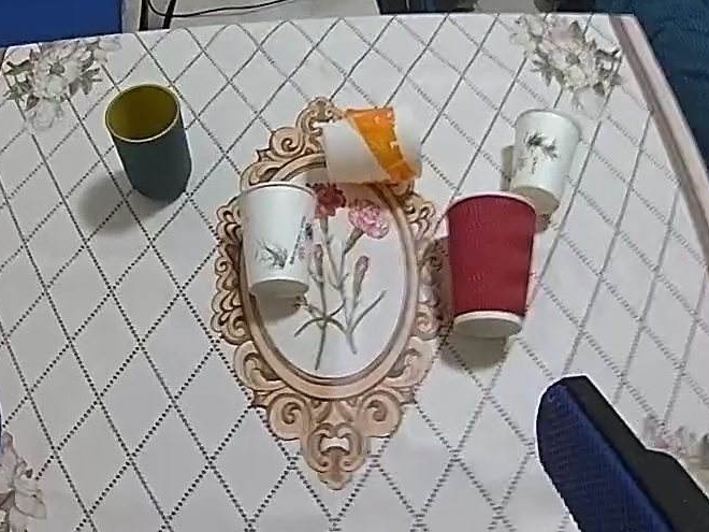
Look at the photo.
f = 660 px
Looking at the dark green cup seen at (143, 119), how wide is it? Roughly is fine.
The dark green cup seen at (143, 119) has a width of 7 cm.
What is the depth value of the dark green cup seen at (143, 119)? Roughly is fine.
The distance between the lens and the dark green cup seen at (143, 119) is 63 cm.
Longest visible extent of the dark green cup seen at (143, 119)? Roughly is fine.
In the real world, the longest dimension of the dark green cup seen at (143, 119) is about 12 cm.
